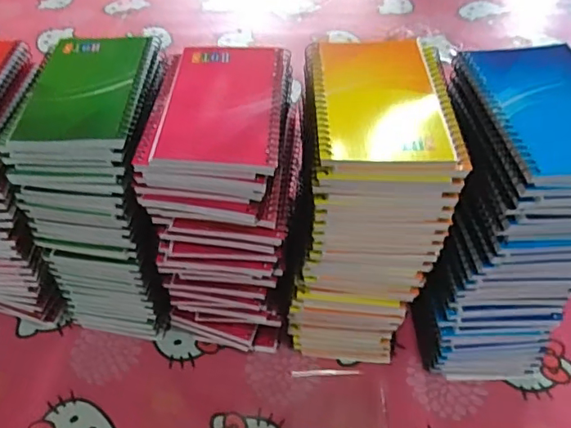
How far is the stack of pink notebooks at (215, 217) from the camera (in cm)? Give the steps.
Opposite edges: (215, 47), (215, 344)
True size ≈ 26.3 cm
Size in pixels = 344 - 47 = 297 px
Focal length ≈ 520 px
Depth = focal length · true size / size in pixels = 520 · 26.3 / 297 = 46.0 cm
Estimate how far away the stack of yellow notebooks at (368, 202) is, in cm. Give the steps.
Opposite edges: (392, 39), (372, 363)
True size ≈ 27.7 cm
Size in pixels = √((392 - 372)² + (363 - 39)²) = 325 px
Depth = focal length · true size / size in pixels = 520 · 27.7 / 325 = 44.3 cm
